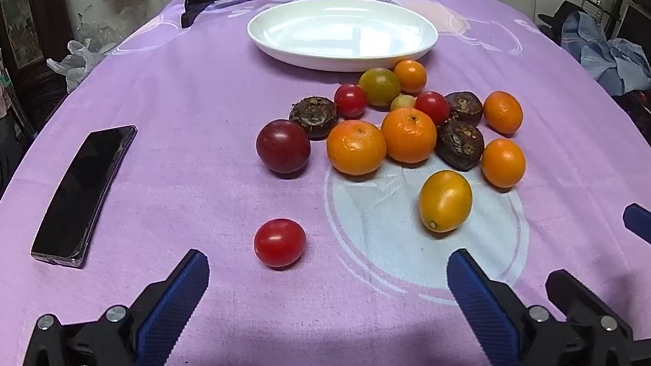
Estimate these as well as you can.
**In a mirror-image copy of this photo, is the black phone to the right or left of the dark red plum?**
right

**Which direction, right or left, is a sideways-moving arm going if it passes over the yellow-orange fruit at (445,200) before the lone red tomato at (280,242)?**
left

**If this image were projected onto a thin screen and watched from in front of the screen, would the black phone appear to the left or right of the yellow-orange fruit at (445,200)?**
left

